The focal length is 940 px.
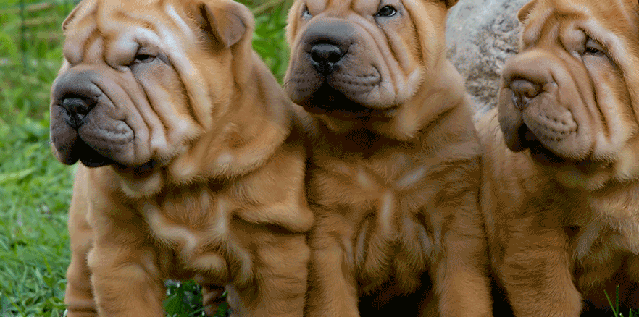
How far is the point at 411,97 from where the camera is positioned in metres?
3.41

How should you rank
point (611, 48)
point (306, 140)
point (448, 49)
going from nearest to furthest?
point (611, 48), point (306, 140), point (448, 49)

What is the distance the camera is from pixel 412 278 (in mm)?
3729

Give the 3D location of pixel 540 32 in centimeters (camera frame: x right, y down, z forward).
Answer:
(76, -43, 319)

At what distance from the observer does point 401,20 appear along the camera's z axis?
3.37 m

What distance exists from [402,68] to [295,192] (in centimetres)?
60

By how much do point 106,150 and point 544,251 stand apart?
62.7 inches

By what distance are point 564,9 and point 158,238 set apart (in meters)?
1.63

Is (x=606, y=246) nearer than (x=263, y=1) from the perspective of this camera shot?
Yes

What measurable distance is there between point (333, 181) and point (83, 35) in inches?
40.4

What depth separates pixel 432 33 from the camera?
11.3 feet

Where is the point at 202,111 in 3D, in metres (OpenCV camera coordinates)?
(-0.40, -0.16, 3.23)

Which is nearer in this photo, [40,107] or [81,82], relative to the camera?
[81,82]

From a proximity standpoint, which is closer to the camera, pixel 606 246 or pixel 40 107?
pixel 606 246

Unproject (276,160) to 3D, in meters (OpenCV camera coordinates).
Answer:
(-0.16, 0.01, 3.43)

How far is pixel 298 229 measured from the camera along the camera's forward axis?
3.43 meters

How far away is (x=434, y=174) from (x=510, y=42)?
1.25 metres

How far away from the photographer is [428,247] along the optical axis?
361cm

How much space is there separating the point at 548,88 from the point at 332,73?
72 cm

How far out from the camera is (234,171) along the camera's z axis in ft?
10.9

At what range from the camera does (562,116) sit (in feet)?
9.84

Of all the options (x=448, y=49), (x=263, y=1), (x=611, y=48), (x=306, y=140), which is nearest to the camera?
(x=611, y=48)

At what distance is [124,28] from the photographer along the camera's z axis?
315cm
